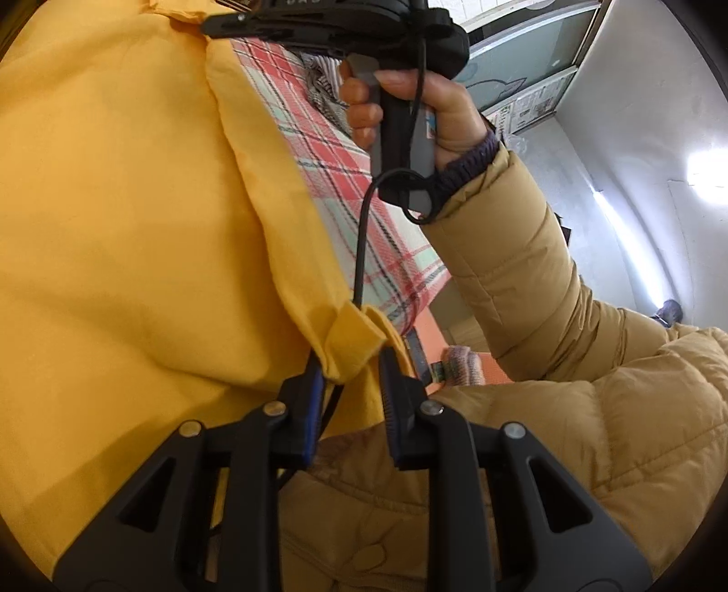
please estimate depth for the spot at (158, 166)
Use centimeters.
11.1
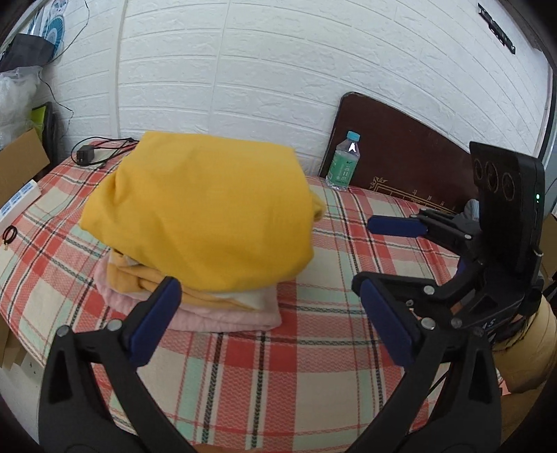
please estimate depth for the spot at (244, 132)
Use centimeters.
53.3
